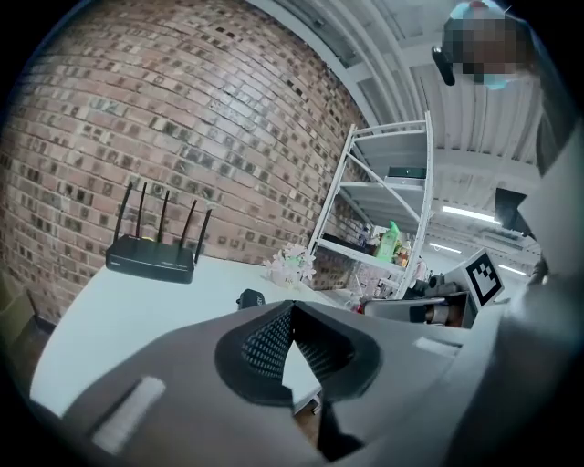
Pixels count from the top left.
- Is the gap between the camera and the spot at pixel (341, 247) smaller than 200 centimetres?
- Yes.
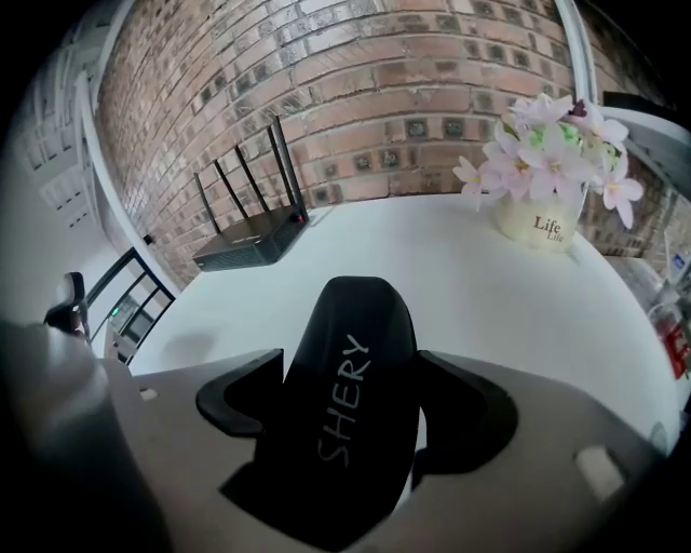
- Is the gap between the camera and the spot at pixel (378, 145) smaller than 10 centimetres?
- No.
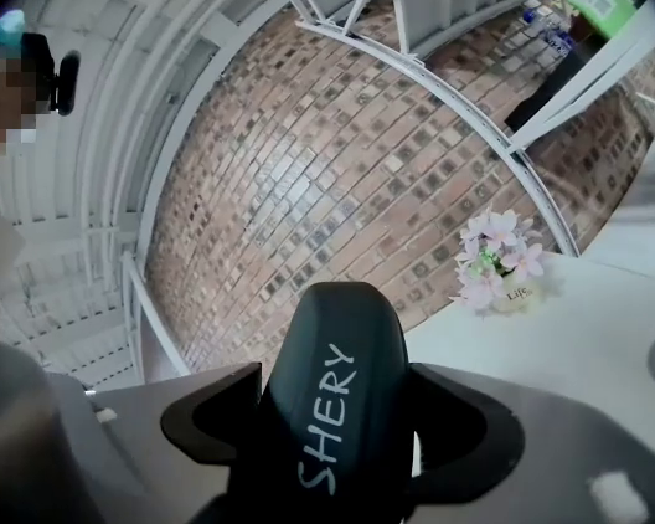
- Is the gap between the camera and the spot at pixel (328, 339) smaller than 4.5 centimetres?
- No.
